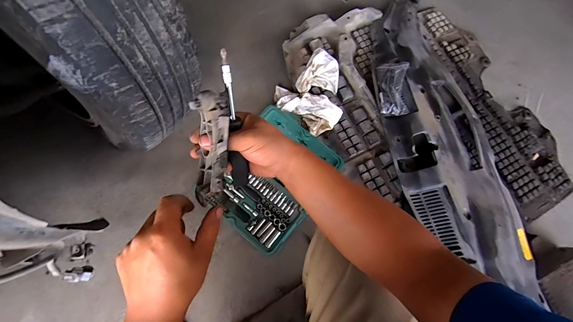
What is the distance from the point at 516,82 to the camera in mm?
972

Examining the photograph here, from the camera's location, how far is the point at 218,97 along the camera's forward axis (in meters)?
0.28

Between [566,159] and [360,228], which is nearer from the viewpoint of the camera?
[360,228]

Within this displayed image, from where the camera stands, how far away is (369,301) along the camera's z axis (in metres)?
0.38

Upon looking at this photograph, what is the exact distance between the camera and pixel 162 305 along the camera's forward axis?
0.775 ft

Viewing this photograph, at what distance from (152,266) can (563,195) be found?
47.32 inches

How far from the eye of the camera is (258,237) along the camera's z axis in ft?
2.26

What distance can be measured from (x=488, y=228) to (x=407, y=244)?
1.861 ft

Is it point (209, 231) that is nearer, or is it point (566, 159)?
point (209, 231)

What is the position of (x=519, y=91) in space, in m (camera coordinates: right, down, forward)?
(0.870, -0.258, 0.979)

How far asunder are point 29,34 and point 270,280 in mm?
658

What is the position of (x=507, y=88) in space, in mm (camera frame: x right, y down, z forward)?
(842, -276, 999)

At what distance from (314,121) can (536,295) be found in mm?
724

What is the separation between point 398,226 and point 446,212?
1.657 ft

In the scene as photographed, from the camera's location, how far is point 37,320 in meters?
0.62

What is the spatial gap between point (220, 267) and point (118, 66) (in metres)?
0.53

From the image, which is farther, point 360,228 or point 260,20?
point 260,20

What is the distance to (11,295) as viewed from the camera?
0.62 meters

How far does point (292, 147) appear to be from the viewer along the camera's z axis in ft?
1.10

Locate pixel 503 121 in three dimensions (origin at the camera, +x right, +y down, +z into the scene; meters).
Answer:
(0.751, -0.135, 0.907)

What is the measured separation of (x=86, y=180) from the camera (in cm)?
71.6

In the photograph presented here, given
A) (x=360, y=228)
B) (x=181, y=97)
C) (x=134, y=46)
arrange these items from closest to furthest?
(x=360, y=228) → (x=134, y=46) → (x=181, y=97)

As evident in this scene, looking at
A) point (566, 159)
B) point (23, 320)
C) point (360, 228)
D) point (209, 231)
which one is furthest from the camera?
point (566, 159)
